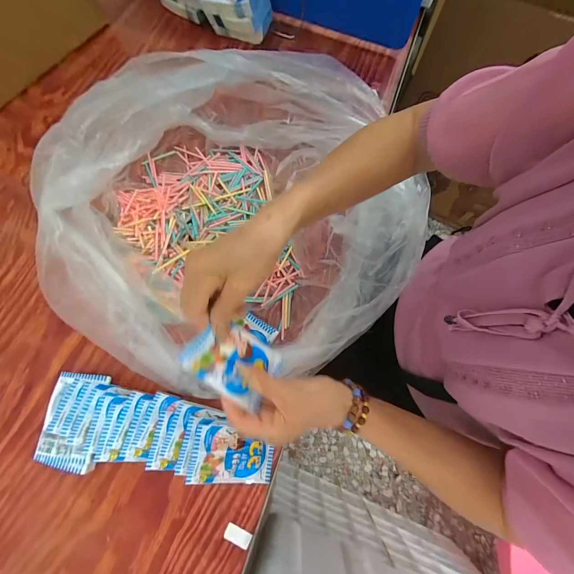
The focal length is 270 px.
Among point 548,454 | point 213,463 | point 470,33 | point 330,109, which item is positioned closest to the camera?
point 548,454

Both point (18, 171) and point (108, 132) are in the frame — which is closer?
point (108, 132)

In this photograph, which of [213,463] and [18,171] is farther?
[18,171]

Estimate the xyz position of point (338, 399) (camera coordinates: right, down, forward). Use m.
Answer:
(0.052, 0.115, 0.280)

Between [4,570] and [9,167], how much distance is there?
0.594m

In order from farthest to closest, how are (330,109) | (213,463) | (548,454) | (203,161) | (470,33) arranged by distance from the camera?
(470,33) > (203,161) > (330,109) > (213,463) > (548,454)

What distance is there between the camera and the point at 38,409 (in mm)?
377

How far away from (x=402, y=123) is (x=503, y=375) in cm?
26.7

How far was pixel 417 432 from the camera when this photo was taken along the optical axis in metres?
0.300

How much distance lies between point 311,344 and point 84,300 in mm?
294

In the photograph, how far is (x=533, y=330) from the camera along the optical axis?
0.675 ft

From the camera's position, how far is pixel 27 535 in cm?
33.7

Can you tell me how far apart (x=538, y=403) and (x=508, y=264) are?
4.28 inches

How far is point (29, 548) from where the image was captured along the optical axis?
0.333 m

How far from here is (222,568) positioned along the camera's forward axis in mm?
327

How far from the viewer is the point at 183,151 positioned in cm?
48.2

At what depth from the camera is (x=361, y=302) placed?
1.210 ft

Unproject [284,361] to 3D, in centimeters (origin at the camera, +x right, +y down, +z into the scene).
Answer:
(-0.4, 9.9, 36.5)

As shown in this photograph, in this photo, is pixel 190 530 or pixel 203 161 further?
pixel 203 161

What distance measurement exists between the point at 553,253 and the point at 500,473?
22.4cm

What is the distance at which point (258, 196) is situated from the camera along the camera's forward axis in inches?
18.16

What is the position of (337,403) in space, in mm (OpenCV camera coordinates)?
(51, 119, 280)

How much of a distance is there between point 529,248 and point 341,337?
215 mm
